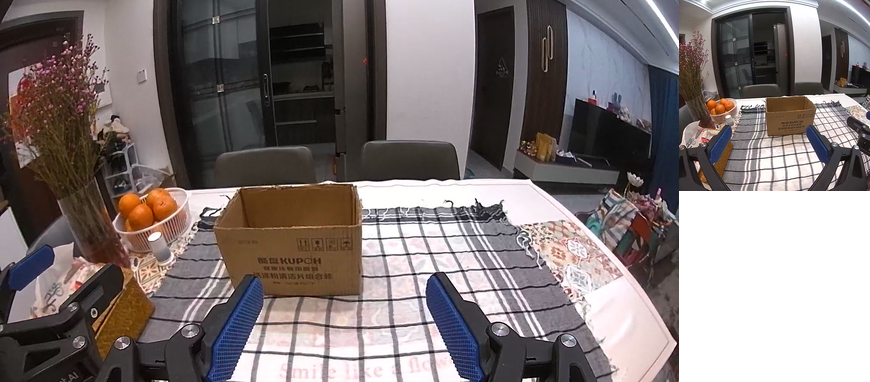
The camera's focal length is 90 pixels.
Depth estimate for the small white bottle located at (x=729, y=120), please. -> about 47cm
Depth estimate for the spot at pixel (x=823, y=77), please. -> about 325cm
Depth estimate for the checked tablecloth located at (x=770, y=154), please. -> about 33cm
Depth estimate for the open-topped cardboard box located at (x=790, y=117), please. -> about 38cm
Depth estimate for the spot at pixel (x=807, y=90), please. -> about 93cm
